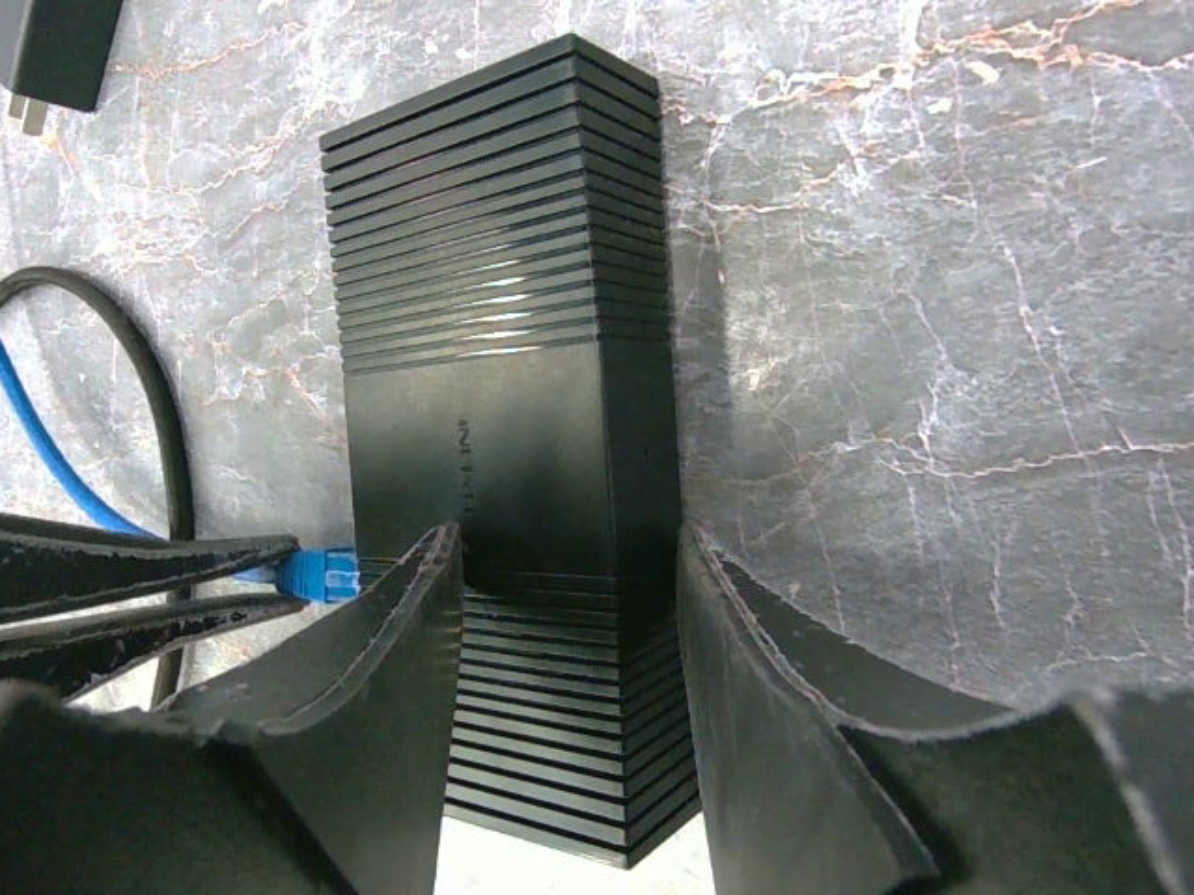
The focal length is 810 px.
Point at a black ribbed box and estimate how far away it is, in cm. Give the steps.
Location: (493, 181)
Edge pixels: (486, 69), (532, 838)
Size in the image = √((532 − 486)² + (838 − 69)²) = 770 px
Actual size ≈ 13.9 cm
Depth = focal length × actual size / size in the image = 810 × 13.9 / 770 = 14.6 cm
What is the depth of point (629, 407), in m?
0.140
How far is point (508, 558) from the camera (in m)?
0.147
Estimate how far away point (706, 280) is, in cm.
14.9
